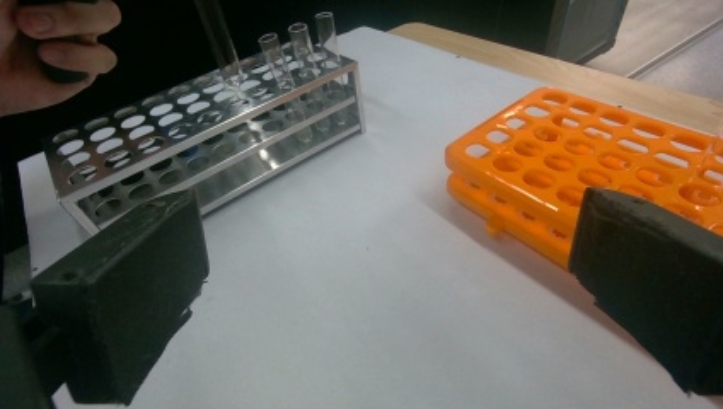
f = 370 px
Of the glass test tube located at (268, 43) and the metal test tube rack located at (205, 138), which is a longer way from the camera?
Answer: glass test tube
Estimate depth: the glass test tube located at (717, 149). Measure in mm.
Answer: 224
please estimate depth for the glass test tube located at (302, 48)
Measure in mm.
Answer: 302
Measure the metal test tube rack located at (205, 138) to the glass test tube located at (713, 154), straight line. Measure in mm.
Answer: 331
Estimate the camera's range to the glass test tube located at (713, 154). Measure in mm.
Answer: 221
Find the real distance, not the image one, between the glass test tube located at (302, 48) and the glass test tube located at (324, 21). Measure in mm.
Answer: 31
